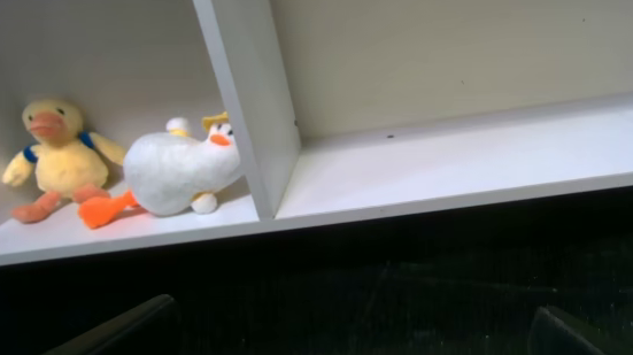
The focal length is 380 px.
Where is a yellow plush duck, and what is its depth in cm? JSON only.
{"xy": [71, 171], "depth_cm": 40.0}
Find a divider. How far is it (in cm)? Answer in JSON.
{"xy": [230, 1], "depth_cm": 27.9}
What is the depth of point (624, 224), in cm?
38.7
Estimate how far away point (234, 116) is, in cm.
27.8
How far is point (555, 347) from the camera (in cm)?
8.9
